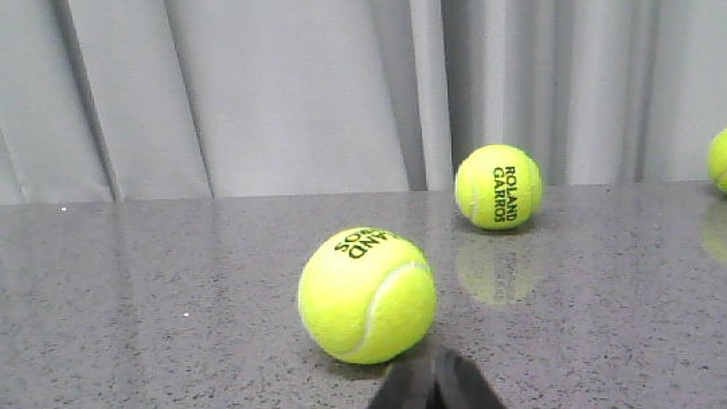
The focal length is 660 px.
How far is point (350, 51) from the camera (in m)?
0.615
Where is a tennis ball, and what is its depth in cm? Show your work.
Position in the image: (366, 295)
Endpoints: (297, 295), (436, 295)
Apparent span = 436 - 297 = 139 px
Actual span ~ 6.7 cm
Depth = focal length * actual span / apparent span = 660 * 6.7 / 139 = 31.8 cm
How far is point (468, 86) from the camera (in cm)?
65.1
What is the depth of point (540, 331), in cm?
36.2
